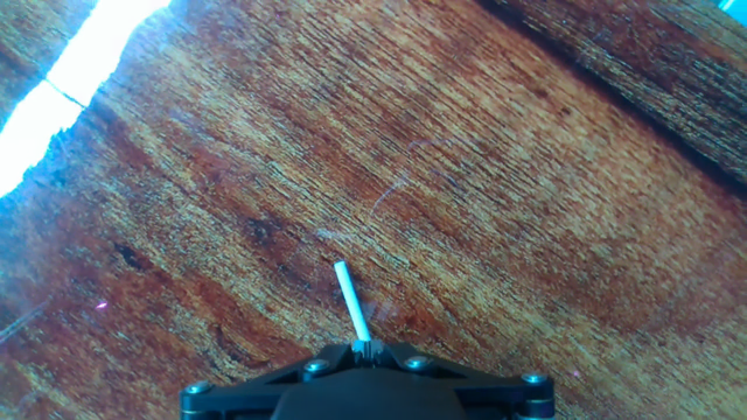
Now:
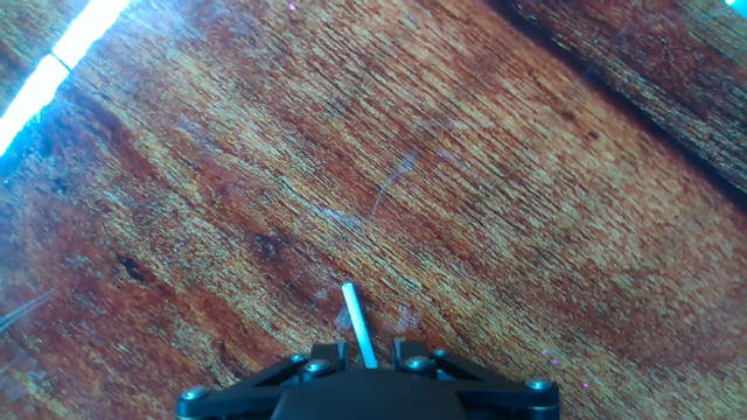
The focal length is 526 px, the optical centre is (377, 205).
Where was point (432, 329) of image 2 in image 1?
[421, 304]
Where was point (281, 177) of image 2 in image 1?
[271, 163]
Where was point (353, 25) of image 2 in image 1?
[335, 14]
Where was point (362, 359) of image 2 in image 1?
[356, 337]
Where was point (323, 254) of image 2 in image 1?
[314, 236]
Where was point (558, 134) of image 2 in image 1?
[533, 111]
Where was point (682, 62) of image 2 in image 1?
[646, 38]
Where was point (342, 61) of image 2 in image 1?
[326, 49]
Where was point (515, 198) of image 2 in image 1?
[495, 174]
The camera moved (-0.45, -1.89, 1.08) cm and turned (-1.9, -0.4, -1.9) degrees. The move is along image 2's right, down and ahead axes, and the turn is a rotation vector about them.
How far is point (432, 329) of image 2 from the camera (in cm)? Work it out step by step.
Match in image 1: (421, 304)
Lens distortion: small
Corrected for the turn = (421, 304) rotated by (1.9, 0.4, 1.9) degrees = (421, 288)
Shift in y = 288 − 329 = -41 px
Pixels from centre = 288 − 205 = 83 px
Depth = (focal length × move down − pixels from centre × move ahead) / shift = (526 × (-1.89) − 83 × 1.08) / (-41) = (-994.14 − 89.64) / (-41) = -1083.78 / (-41) = 26.4 cm
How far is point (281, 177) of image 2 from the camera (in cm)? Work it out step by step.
Match in image 1: (271, 163)
Lens distortion: small
Corrected for the turn = (271, 163) rotated by (1.9, 0.4, 1.9) degrees = (276, 142)
Shift in y = 142 − 177 = -35 px
Pixels from centre = 142 − 205 = -63 px
Depth = (focal length × move down − pixels from centre × move ahead) / shift = (526 × (-1.89) − (-63) × 1.08) / (-35) = (-994.14 − (-68.04)) / (-35) = -926.1 / (-35) = 26.5 cm
